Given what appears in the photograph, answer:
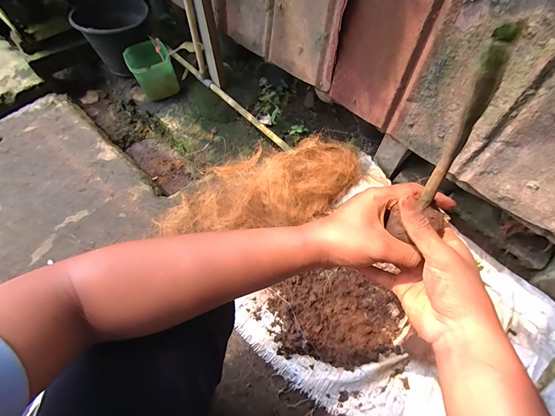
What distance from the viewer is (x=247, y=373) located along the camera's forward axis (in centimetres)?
64.9

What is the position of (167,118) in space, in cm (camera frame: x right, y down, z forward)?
(-41.6, -33.9, 105.7)

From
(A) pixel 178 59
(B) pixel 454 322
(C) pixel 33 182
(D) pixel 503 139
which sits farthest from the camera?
(A) pixel 178 59

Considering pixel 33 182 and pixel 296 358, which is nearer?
pixel 296 358

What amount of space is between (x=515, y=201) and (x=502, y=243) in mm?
267

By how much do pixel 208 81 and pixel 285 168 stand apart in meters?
0.515

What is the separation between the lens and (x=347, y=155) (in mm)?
788

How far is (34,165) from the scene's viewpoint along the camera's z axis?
93.9 centimetres

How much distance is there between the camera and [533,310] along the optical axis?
2.274ft

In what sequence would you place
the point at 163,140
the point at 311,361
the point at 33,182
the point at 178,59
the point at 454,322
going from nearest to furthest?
the point at 454,322 → the point at 311,361 → the point at 33,182 → the point at 178,59 → the point at 163,140

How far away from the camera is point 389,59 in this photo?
0.590m

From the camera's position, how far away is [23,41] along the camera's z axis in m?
1.046

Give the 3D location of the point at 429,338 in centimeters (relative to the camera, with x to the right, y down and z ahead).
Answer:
(14.0, 12.1, 25.7)

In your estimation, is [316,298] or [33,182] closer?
[316,298]

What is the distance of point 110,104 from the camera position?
3.991 ft

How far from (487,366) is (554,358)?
26.99 inches

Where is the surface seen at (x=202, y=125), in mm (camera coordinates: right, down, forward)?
(-279, -306, 1036)

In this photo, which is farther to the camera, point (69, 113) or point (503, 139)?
point (69, 113)

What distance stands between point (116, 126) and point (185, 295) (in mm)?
1171

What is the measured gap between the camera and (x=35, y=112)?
41.78 inches

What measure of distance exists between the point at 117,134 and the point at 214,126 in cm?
46.9

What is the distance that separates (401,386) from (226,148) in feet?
2.744

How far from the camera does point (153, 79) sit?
1.024 metres
